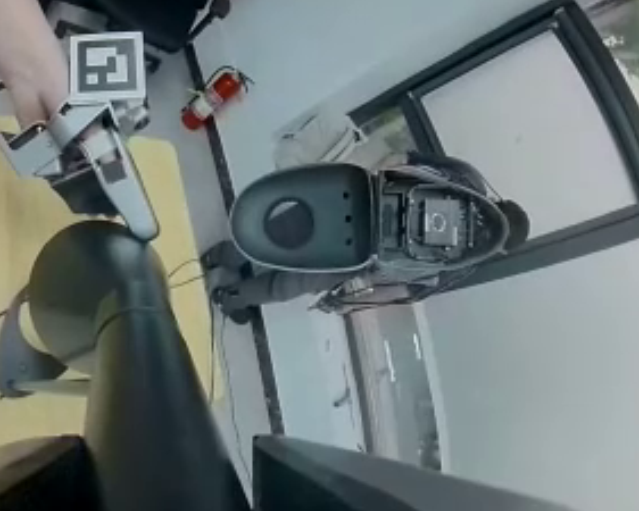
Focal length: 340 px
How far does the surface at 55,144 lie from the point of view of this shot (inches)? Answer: 9.3 in.
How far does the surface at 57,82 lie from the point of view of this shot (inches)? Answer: 9.1 in.
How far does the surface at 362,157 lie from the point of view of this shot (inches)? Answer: 71.5 in.
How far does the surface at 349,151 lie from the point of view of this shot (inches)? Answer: 65.1 in.
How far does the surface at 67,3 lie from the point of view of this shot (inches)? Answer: 55.5 in.
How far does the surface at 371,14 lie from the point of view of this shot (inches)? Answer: 58.9 in.
